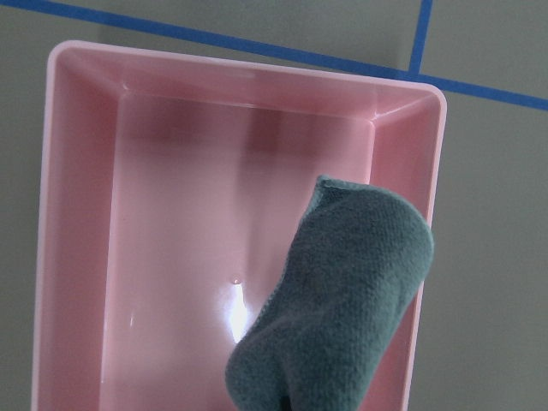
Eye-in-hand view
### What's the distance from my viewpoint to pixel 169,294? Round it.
0.35 m

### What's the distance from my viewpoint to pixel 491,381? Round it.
0.39 m

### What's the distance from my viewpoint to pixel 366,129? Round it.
0.35 m

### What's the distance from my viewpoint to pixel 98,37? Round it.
0.33 m

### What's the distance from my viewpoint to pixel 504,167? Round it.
0.37 m

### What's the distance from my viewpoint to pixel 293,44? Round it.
0.34 m

